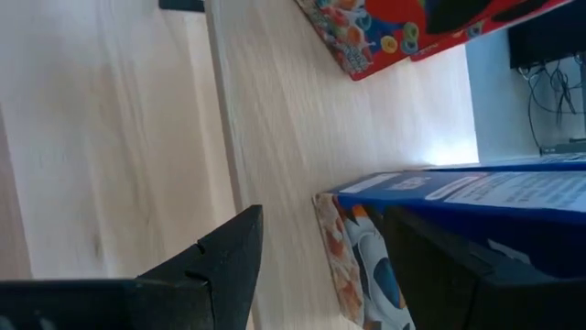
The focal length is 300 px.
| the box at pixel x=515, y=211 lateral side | Right. |
